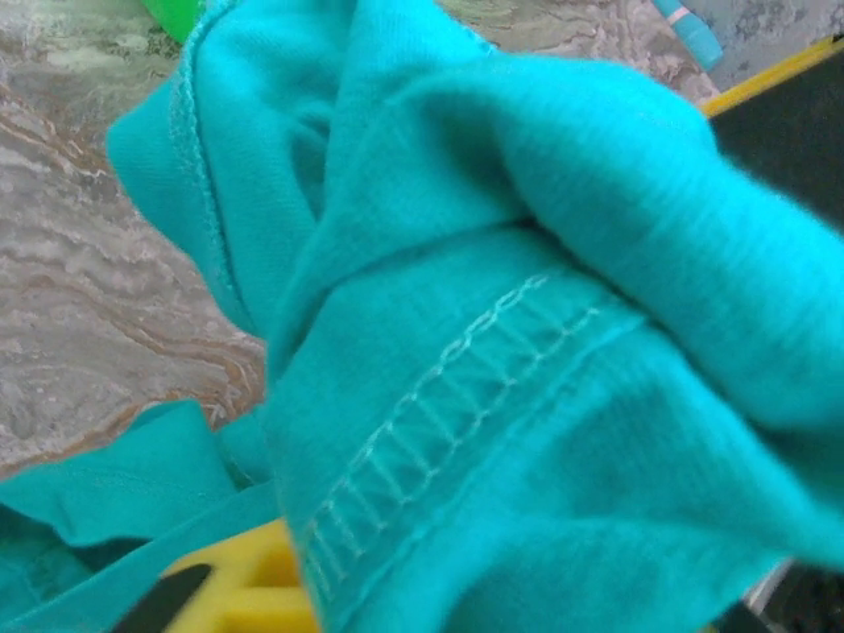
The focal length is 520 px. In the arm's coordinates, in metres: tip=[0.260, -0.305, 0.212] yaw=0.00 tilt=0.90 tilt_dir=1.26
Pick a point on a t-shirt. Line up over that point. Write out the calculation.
T-shirt: pixel (528, 330)
Going straight down, the gripper lands at: (435, 511)
Gap right in the image ≈ -0.008 m (measured in the arm's xy plane; from this camera angle, the point appears right of the landing spot)
Gap up in the image ≈ 0.017 m
Image right, in the arm's axes = (cos(yaw), sin(yaw)) = (cos(0.00), sin(0.00)) = (1.000, 0.000)
Image up, in the arm's axes = (-sin(yaw), cos(yaw)) = (0.000, 1.000)
Move = gap right * image right + gap up * image up = -0.008 * (1.000, 0.000) + 0.017 * (0.000, 1.000) = (-0.008, 0.017) m
Target = tip + move = (0.260, -0.305) + (-0.008, 0.017) = (0.252, -0.288) m
Distance to move = sqrt((-0.008)^2 + 0.017^2) = 0.019 m
Lined up to begin with (within 0.02 m)? 0.019 < 0.02, so yes
